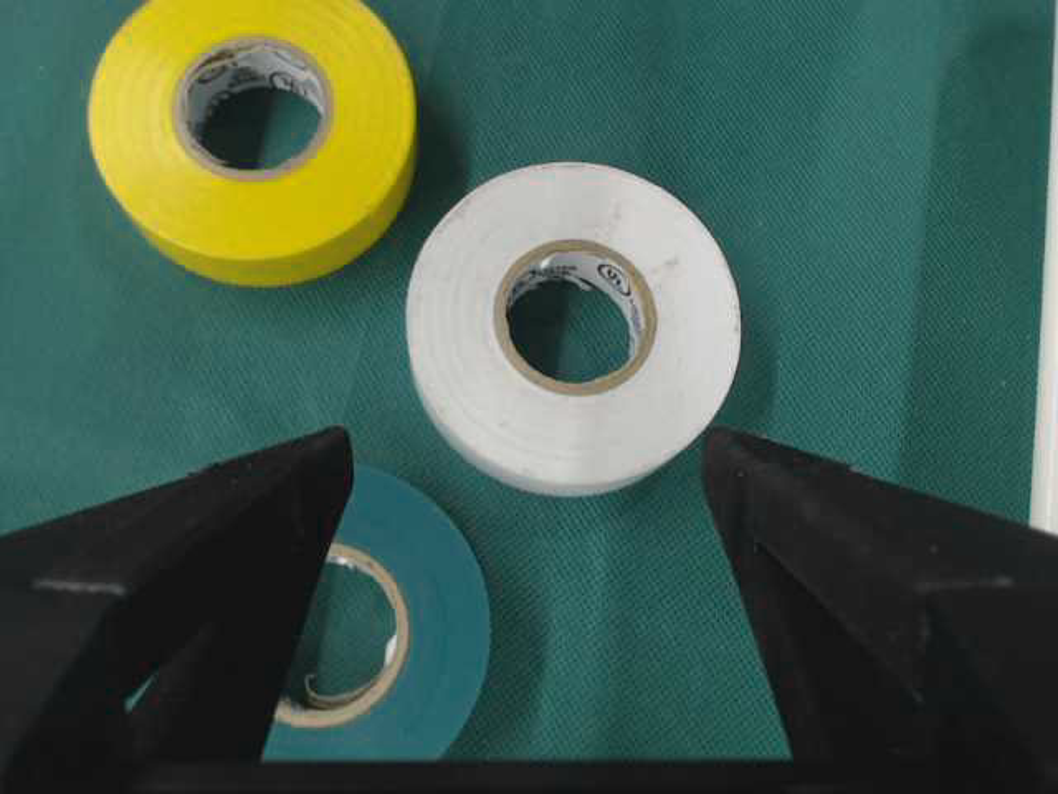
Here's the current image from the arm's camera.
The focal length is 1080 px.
Does the white roll have a width larger than 4 centimetres? yes
At what distance from the camera does the blue tape appear (centimeters)? Digits only. 23
